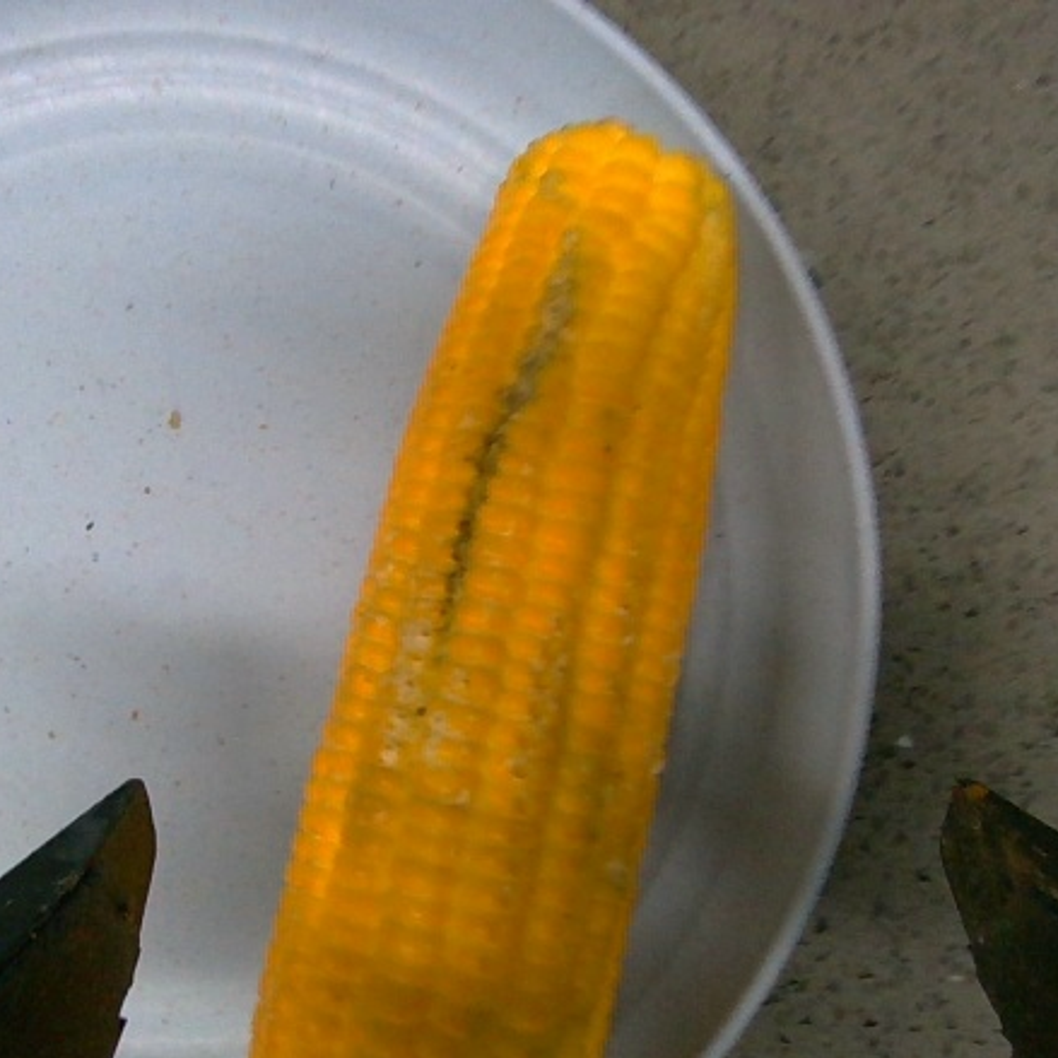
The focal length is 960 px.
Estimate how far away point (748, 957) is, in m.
0.14
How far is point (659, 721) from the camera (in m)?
0.13
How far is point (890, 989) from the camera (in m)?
0.17
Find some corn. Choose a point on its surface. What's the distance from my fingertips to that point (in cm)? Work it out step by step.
Where the fingertips would meet: pixel (526, 805), depth ≈ 10.0 cm
Corn: pixel (432, 1023), depth ≈ 11.4 cm
Ahead = object depth - fingertip depth = 11.4 - 10.0 = 1.4 cm
Right of the fingertips ≈ -1.0 cm
Down from the fingertips ≈ 2.9 cm
Distance = sqrt(ahead^2 + right^2 + down^2) = sqrt(1.4^2 + (-1.0)^2 + 2.9^2) = 3.4 cm
